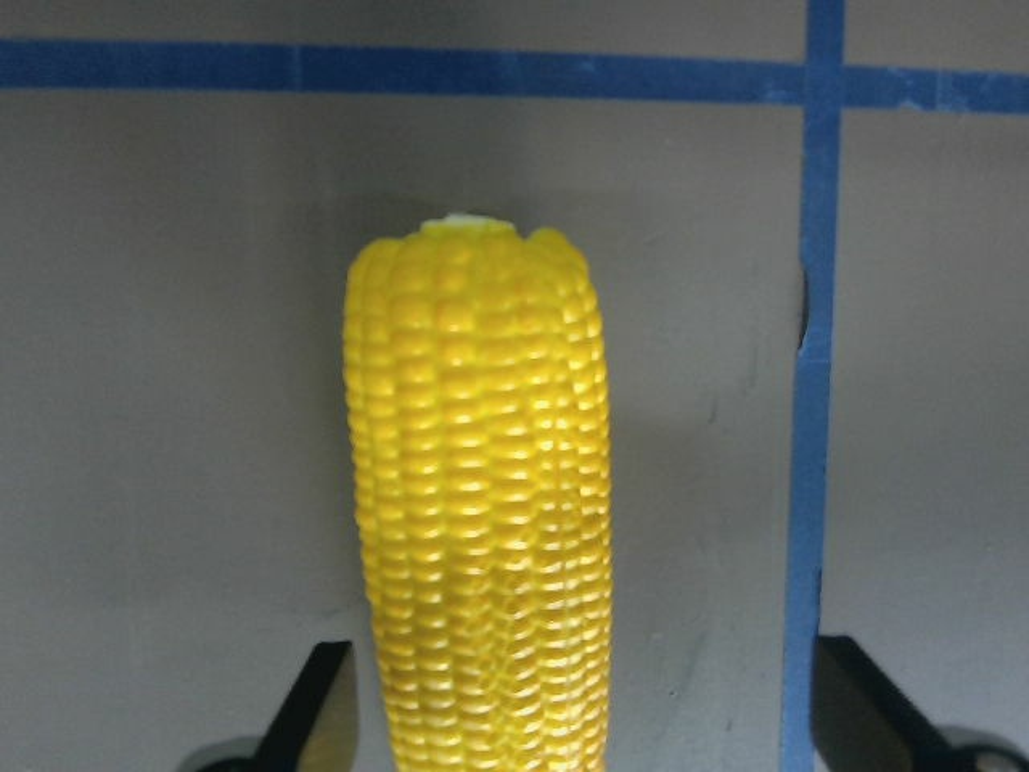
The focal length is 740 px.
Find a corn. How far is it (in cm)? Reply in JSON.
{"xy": [476, 370], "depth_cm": 12.7}
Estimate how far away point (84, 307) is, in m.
0.158
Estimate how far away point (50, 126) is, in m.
0.152
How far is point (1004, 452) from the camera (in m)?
0.197
